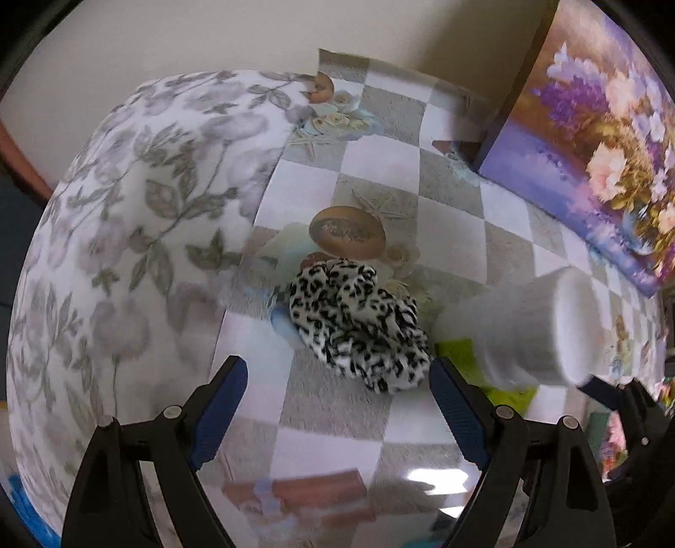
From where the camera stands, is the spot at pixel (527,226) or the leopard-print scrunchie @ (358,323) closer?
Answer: Of the leopard-print scrunchie @ (358,323) and the spot at pixel (527,226), the one nearer the lens is the leopard-print scrunchie @ (358,323).
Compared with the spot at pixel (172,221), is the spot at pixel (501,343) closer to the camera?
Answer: Yep
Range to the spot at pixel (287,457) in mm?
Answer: From where the picture was taken, the spot at pixel (287,457) is about 134 mm away.
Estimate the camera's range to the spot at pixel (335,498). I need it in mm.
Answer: The camera depth at the spot at pixel (335,498) is 130 mm.
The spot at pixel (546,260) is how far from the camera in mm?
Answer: The z-distance from the camera to the spot at pixel (546,260) is 199 mm.
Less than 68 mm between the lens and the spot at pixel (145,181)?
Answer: Nope
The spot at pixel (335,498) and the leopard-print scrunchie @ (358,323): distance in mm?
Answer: Going straight from the spot at pixel (335,498) to the leopard-print scrunchie @ (358,323) covers 122 mm.
